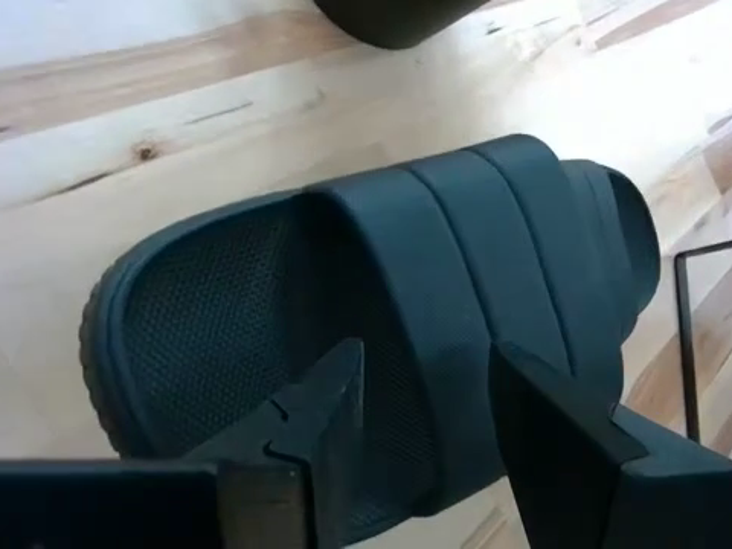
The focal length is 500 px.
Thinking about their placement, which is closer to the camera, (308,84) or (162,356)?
(162,356)

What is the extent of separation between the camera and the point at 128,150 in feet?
0.60

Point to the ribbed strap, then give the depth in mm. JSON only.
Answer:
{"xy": [424, 305], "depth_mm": 114}

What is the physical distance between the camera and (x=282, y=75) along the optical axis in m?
0.21

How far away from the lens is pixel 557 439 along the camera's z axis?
72mm

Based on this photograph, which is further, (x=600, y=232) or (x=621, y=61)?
(x=621, y=61)

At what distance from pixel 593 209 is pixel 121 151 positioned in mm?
185

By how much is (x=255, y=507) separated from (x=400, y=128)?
22.0cm

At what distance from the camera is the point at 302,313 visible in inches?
5.03

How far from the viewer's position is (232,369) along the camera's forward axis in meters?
0.12

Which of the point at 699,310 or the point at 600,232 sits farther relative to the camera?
the point at 699,310

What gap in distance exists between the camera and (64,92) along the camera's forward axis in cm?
17.6

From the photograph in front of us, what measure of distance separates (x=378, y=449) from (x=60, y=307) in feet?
0.38

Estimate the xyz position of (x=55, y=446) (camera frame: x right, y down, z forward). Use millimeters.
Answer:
(-97, 54, 157)

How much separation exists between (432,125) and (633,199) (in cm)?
10.8

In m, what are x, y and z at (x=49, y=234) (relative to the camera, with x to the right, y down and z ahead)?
(-0.104, -0.013, 0.167)

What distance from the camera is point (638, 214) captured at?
242 millimetres

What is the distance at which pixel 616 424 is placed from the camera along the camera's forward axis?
6.5cm
